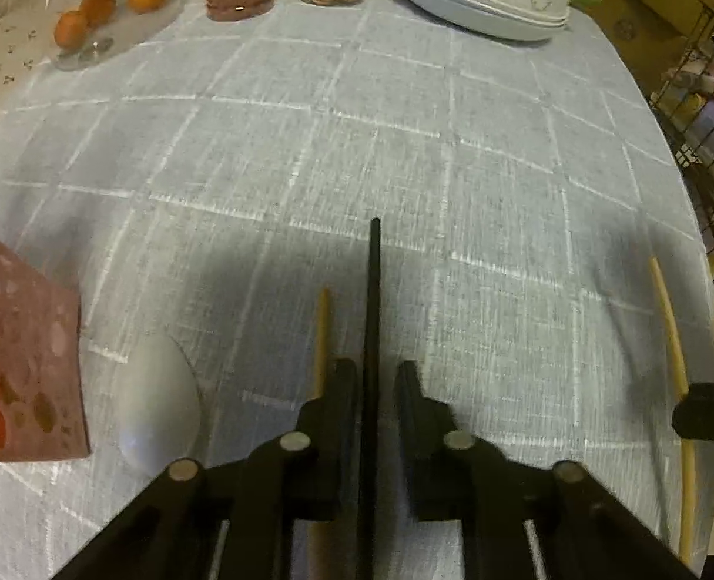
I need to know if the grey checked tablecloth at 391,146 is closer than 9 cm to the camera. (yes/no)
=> No.
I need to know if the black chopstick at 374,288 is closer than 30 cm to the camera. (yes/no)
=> Yes.
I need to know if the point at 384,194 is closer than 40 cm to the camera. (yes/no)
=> Yes.
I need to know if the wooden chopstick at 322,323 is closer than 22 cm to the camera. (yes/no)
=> Yes.
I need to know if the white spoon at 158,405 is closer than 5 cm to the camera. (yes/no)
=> No.
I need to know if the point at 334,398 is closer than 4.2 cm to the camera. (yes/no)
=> No.
